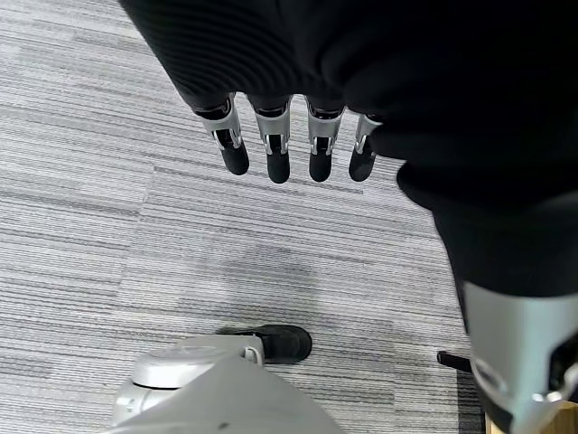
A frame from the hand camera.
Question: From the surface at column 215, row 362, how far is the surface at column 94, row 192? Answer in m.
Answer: 0.489 m.

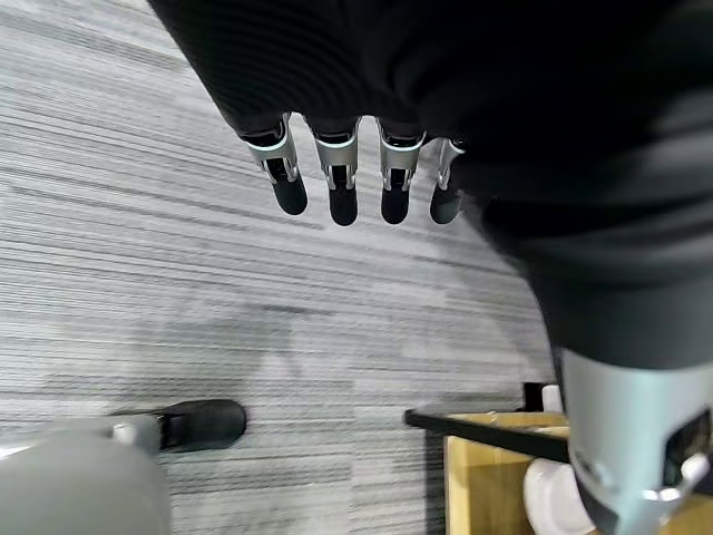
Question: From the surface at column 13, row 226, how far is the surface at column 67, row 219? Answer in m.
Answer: 0.062 m.

